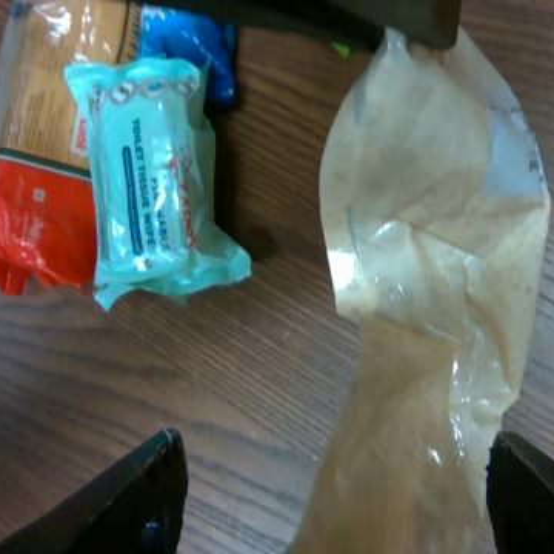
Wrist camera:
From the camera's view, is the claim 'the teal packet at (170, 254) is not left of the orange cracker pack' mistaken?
No

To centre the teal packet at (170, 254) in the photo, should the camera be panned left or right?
Left

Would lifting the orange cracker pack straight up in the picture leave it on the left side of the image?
Yes

